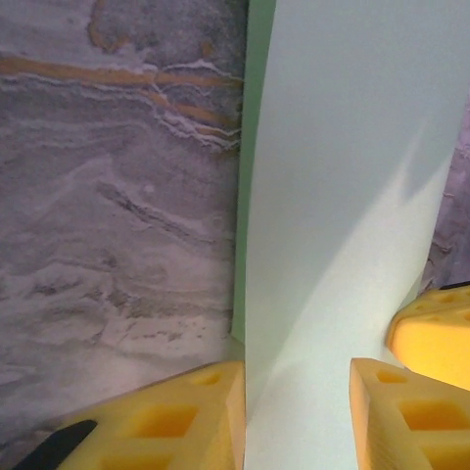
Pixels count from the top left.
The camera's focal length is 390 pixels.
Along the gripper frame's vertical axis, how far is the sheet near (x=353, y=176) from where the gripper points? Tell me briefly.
Shift 1.6 inches up.
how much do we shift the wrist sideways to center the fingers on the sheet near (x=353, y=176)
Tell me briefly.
0.6 inches right to line up with the sheet near (x=353, y=176).
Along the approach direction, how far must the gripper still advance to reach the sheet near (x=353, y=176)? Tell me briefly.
Estimated 1.5 inches.
